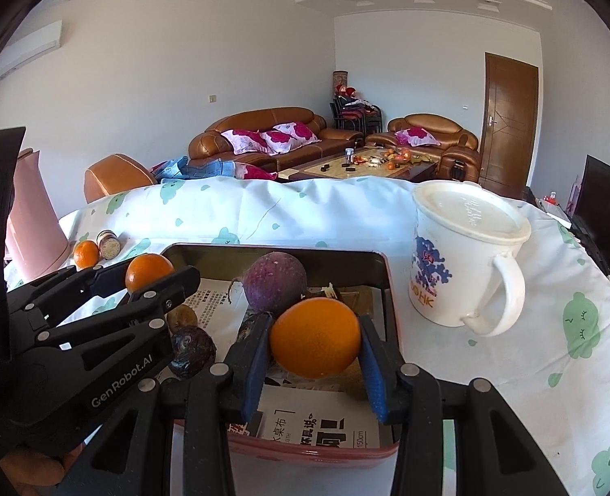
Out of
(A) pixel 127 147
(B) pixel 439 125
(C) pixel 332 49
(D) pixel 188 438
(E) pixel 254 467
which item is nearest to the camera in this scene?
(D) pixel 188 438

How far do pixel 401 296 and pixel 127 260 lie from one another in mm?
224

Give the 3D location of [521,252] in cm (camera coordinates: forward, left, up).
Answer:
(19.4, -23.3, -0.2)

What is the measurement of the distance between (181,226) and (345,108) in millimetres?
3934

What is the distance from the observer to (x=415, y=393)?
2.30 inches

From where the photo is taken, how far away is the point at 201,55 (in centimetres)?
200.3

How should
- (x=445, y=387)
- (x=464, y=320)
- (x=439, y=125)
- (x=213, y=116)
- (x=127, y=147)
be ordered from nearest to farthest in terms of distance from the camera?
(x=445, y=387) → (x=464, y=320) → (x=127, y=147) → (x=213, y=116) → (x=439, y=125)

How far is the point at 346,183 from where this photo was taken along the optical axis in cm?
28.6

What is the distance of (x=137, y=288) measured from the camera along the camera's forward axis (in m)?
0.124

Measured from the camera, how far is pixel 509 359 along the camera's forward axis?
0.133 meters

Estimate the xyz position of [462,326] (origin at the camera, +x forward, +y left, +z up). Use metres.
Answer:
(0.173, -0.133, -0.065)

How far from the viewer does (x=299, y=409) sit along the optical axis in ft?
0.425

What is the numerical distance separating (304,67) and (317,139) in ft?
4.787

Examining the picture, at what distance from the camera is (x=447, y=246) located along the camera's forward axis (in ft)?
0.468

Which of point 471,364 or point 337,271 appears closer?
point 471,364

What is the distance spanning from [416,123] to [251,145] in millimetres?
2417

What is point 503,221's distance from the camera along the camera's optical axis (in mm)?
141

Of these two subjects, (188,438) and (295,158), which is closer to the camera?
(188,438)

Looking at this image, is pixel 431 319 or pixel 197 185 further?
pixel 197 185

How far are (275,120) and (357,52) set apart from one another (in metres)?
2.265

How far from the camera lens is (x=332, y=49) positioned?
11.221ft

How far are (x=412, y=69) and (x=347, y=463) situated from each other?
4.440m

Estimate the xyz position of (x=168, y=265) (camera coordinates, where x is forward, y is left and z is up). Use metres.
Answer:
(0.140, 0.086, -0.010)
